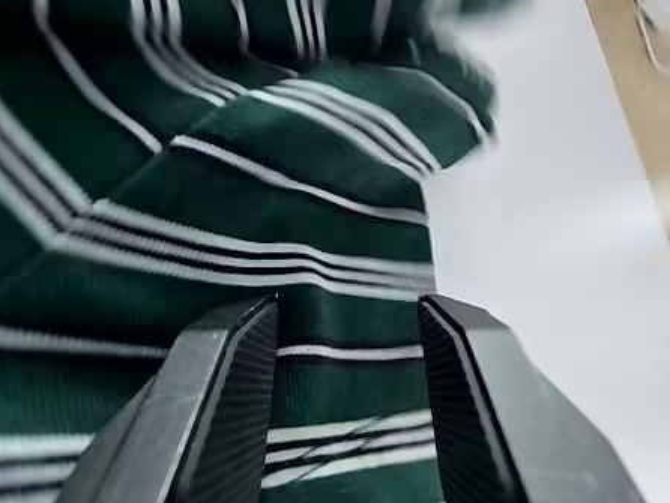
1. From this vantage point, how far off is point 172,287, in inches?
Approximately 4 inches
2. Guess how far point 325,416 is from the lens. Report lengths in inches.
Approximately 4 inches
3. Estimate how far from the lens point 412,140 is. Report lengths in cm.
Approximately 14 centimeters
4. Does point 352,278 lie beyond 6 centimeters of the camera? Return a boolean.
True
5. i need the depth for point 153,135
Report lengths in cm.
Approximately 10 centimeters
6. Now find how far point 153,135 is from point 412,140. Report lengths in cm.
Approximately 7 centimeters
